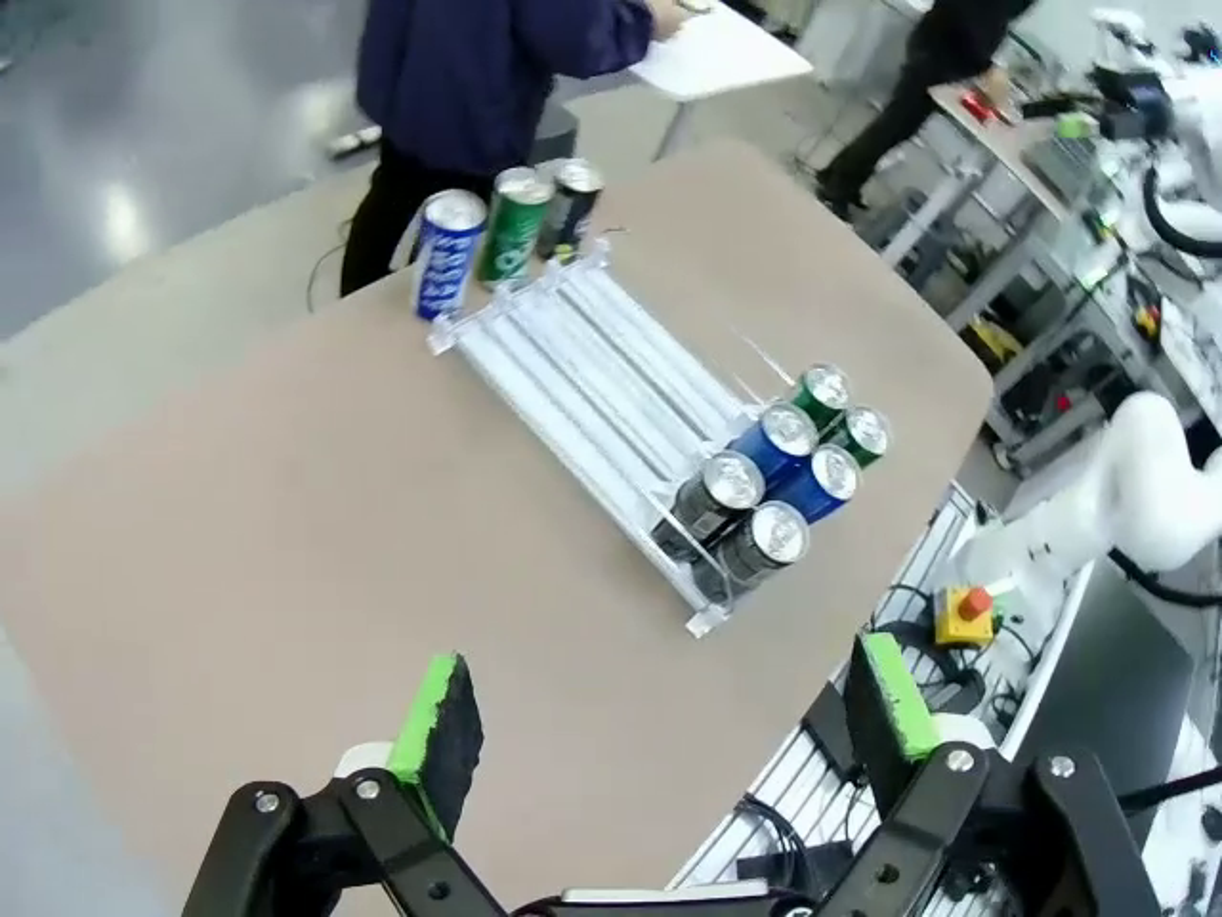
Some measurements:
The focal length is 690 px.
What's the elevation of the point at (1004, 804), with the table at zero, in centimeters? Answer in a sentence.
It's 46.9 centimeters up.
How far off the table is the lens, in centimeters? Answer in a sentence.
It's 54.4 centimeters up.
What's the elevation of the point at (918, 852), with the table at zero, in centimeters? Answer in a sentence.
It's 47.2 centimeters up.
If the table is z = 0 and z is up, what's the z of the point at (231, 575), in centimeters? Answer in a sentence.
Its height is 0.0 centimeters.
